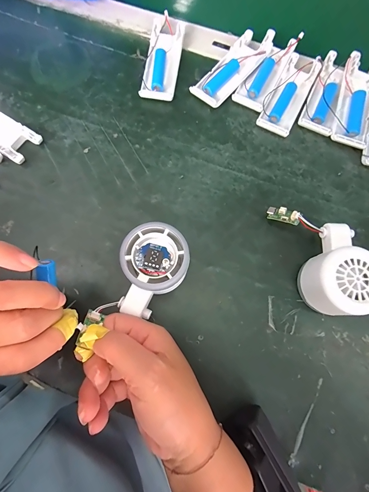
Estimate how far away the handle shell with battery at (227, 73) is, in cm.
31.8
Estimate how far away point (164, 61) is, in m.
0.304
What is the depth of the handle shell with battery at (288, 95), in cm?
31.5
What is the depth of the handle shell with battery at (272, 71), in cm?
31.8
